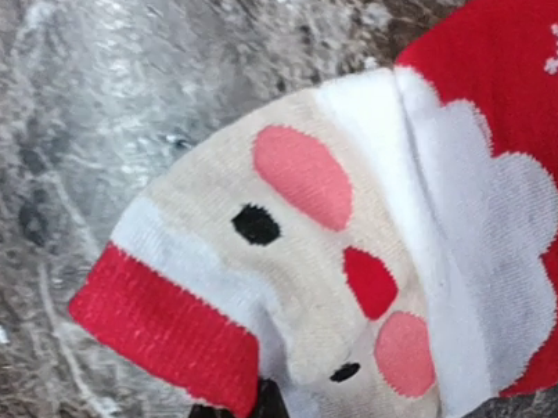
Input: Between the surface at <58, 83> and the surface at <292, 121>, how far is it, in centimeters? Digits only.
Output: 4.9
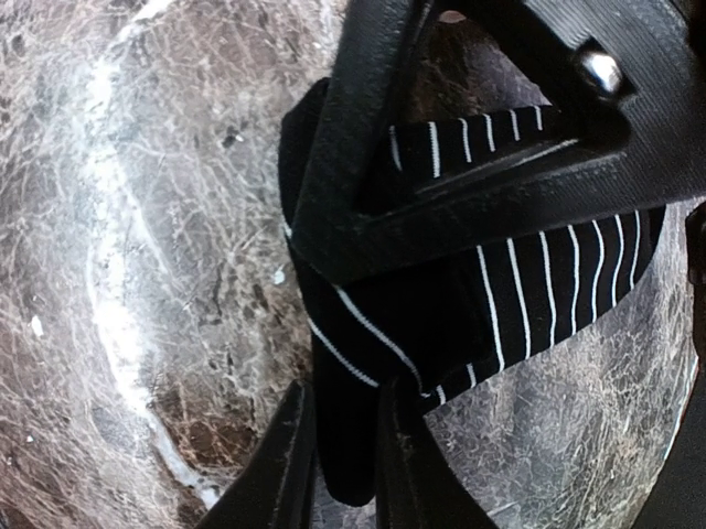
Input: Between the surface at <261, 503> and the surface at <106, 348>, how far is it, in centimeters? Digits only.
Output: 5.9
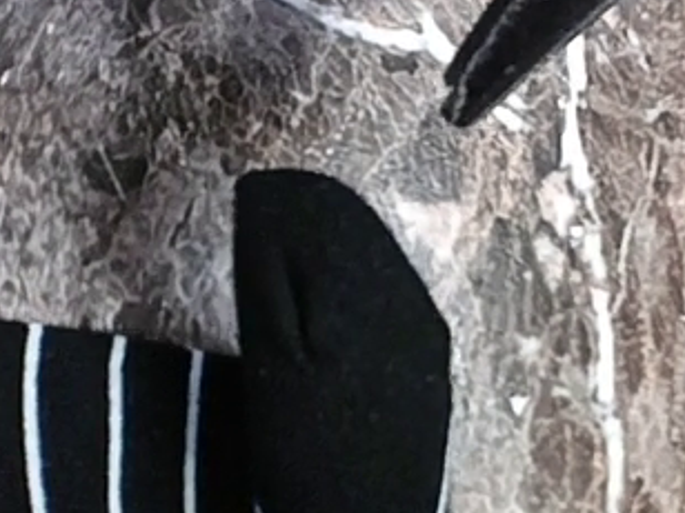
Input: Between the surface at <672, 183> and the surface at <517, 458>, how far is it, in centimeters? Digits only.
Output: 8.9
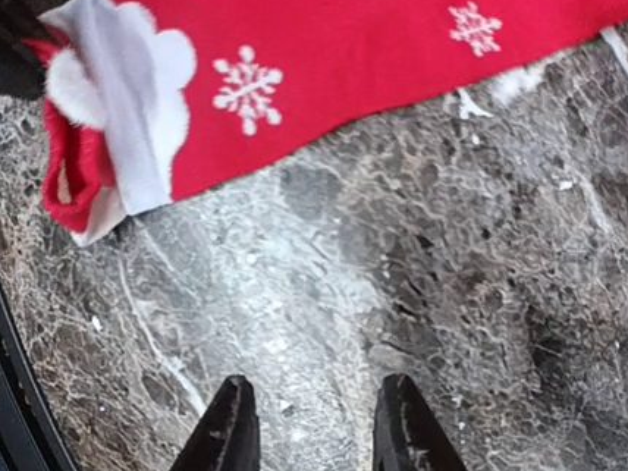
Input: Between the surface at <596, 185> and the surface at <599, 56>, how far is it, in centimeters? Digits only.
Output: 3.7
